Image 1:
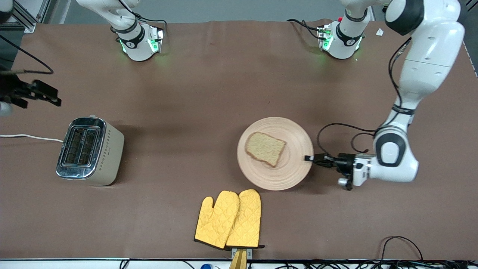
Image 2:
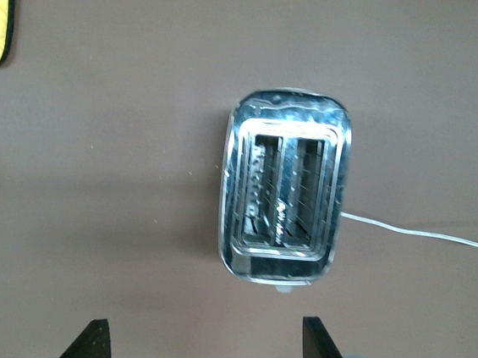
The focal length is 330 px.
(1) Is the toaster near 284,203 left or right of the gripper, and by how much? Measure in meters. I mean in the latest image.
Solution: right by 0.085
